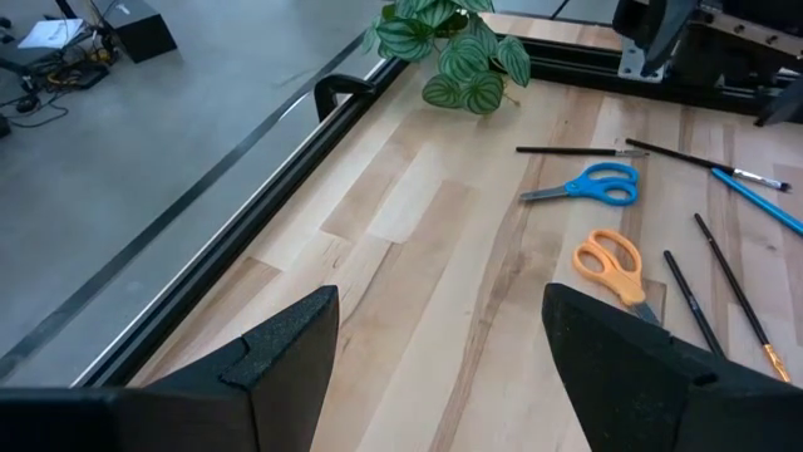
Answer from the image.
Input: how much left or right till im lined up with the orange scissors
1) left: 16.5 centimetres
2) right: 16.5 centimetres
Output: 2
